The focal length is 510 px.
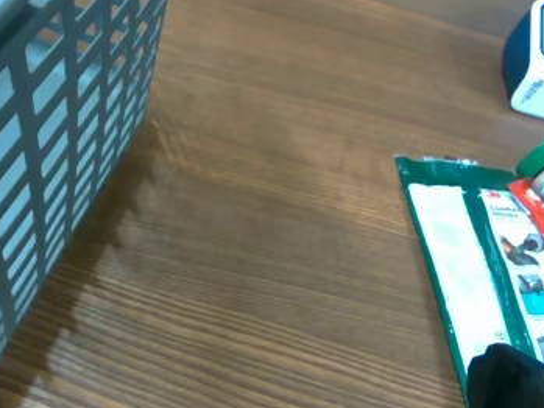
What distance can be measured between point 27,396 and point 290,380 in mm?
181

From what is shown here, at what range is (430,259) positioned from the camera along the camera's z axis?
453mm

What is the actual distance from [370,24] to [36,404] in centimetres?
57.4

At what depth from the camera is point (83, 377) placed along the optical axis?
339 millimetres

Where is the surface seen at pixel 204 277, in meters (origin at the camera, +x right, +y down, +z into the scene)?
(-0.054, 0.059, 0.403)

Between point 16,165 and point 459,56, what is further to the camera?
point 459,56

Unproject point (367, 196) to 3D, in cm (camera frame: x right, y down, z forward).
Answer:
(9.0, -0.7, 49.1)

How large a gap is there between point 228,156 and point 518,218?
0.282 metres

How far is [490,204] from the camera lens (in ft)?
1.637

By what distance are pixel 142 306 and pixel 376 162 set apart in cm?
27.6

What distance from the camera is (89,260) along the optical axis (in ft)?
1.271

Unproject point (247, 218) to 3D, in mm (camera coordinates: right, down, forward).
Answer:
(-22, 13, 445)

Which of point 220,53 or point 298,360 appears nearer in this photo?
point 298,360

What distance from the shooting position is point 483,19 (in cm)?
70.7

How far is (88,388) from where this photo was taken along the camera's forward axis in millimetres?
336

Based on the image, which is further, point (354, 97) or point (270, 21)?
point (270, 21)

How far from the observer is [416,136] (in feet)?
1.832

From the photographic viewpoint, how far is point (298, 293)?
415mm

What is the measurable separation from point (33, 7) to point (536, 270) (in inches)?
18.10

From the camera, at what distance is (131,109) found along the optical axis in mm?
359

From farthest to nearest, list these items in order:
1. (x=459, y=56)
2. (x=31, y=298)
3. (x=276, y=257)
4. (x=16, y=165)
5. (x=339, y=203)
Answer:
(x=459, y=56) → (x=339, y=203) → (x=276, y=257) → (x=31, y=298) → (x=16, y=165)

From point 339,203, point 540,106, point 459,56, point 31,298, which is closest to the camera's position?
point 31,298

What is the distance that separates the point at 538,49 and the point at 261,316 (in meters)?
0.454
